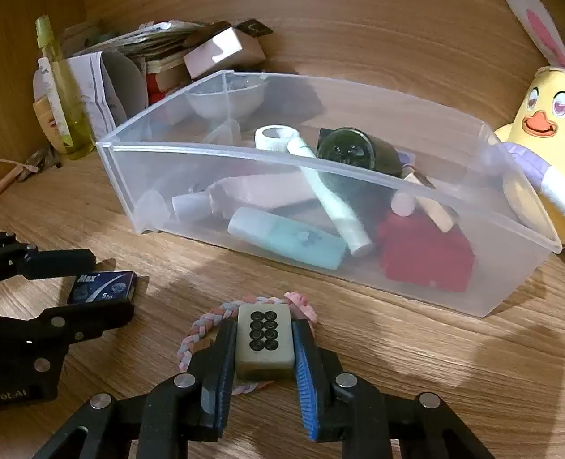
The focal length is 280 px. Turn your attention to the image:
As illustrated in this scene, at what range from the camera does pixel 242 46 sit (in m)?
0.250

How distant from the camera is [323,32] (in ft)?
0.881

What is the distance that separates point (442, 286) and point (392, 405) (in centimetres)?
8.8

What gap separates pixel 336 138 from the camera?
0.160 metres

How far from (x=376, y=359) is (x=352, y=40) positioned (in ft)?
1.061

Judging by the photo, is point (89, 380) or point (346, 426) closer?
point (346, 426)

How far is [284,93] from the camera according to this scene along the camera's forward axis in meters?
0.238

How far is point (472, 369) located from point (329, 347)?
0.288ft

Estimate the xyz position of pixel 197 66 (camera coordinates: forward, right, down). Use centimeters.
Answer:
(26.9, -9.3, -19.2)

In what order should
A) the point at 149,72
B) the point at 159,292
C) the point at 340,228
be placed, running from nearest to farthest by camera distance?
the point at 340,228
the point at 159,292
the point at 149,72

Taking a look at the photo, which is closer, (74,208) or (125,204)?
(125,204)

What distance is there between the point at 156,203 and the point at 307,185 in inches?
3.96

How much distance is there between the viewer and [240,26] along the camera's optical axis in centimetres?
25.2

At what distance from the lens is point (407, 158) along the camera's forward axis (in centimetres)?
23.0

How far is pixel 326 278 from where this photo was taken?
159 mm

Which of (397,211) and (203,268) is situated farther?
(203,268)

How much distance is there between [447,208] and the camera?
98mm

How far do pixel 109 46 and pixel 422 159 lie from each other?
0.354 m

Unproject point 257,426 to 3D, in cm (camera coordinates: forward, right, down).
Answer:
(9.9, -1.0, 8.6)

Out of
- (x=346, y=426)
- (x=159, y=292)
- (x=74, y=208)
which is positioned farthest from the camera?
(x=74, y=208)

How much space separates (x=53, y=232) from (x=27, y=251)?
9.3 cm

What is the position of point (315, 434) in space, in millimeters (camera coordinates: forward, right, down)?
(59, 10, 54)

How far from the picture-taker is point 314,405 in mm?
66
